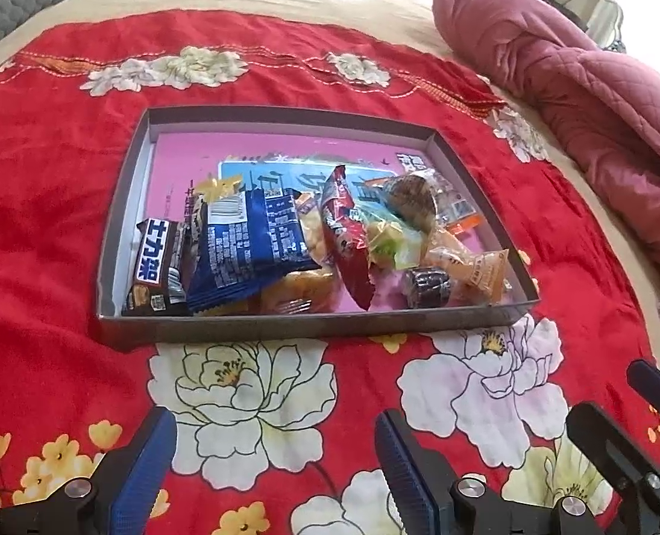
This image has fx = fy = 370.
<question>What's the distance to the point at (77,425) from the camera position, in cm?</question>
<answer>14.1cm</answer>
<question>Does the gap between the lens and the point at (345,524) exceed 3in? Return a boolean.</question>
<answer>True</answer>
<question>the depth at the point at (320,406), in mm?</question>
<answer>196mm</answer>
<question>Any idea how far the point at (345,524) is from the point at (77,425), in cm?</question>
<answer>14.7cm</answer>
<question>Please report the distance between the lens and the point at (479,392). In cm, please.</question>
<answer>22.8cm</answer>
